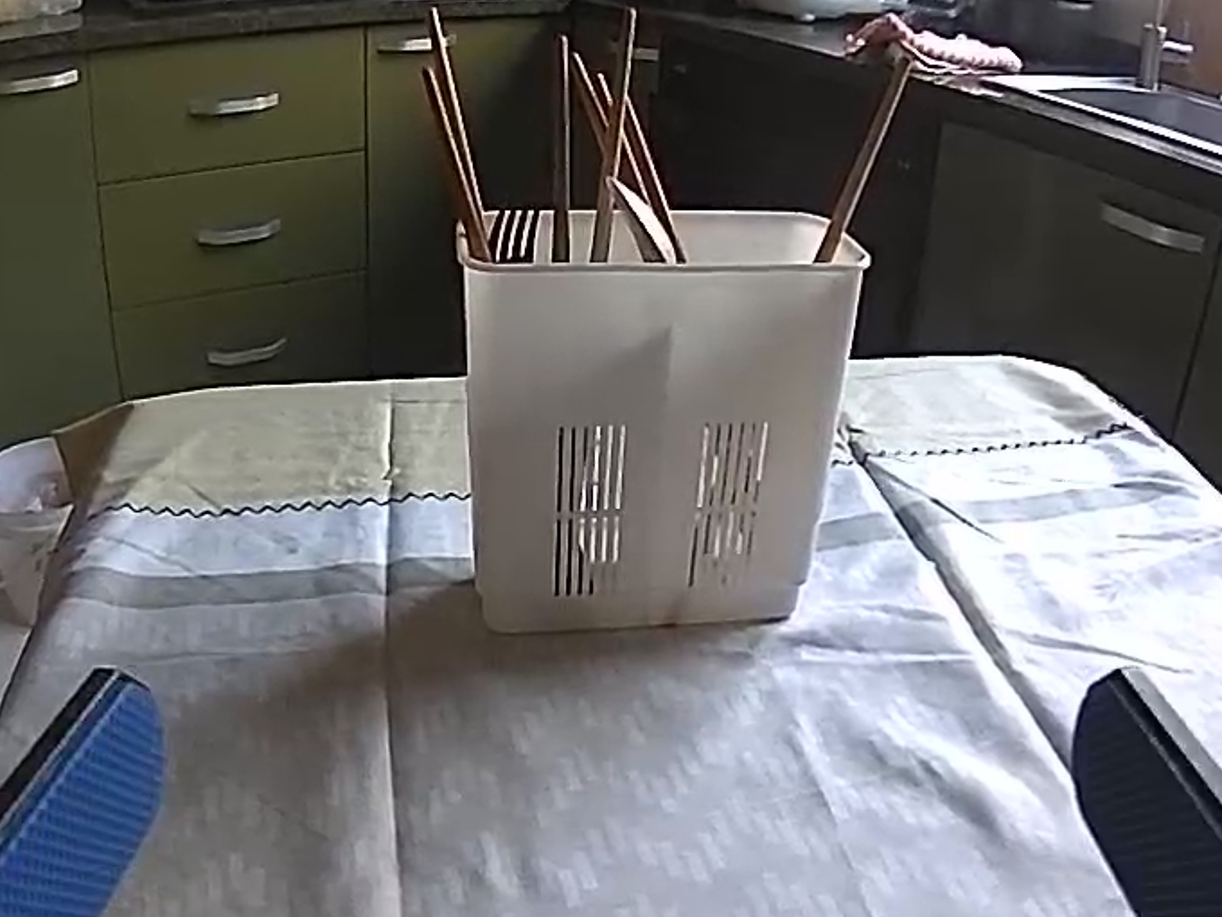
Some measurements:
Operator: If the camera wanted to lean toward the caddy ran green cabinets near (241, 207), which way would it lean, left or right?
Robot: left
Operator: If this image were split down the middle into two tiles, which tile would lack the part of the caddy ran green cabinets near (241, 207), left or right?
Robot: right
